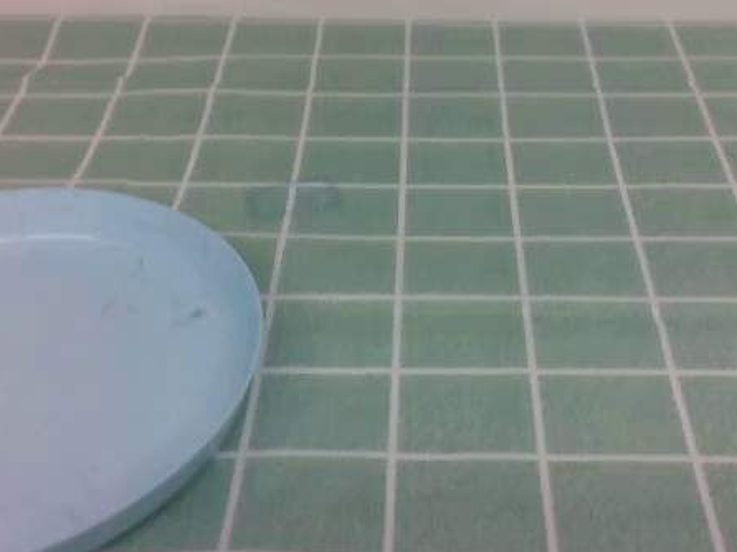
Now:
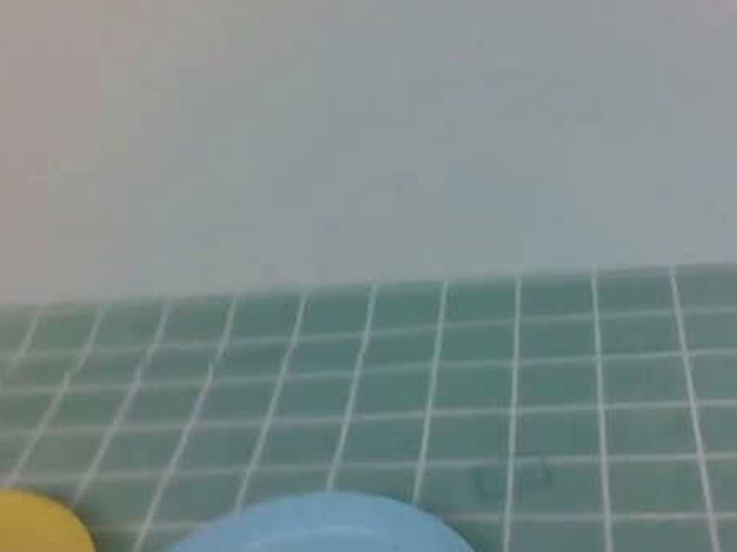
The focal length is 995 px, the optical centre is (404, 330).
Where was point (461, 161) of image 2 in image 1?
out of view
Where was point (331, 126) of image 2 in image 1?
out of view
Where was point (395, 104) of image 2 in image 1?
out of view
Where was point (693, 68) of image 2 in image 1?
out of view
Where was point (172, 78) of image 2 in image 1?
out of view
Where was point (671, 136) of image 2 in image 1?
out of view
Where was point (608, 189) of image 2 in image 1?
out of view
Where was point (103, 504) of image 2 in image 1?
out of view
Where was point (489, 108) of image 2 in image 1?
out of view
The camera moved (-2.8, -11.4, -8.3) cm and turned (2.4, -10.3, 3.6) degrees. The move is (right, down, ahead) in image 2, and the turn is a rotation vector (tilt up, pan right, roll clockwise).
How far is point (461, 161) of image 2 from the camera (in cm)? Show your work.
Match in image 1: out of view, so can't triangulate
Depth: about 59.0 cm
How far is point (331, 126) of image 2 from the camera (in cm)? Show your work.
Match in image 1: out of view, so can't triangulate
Depth: about 58.6 cm
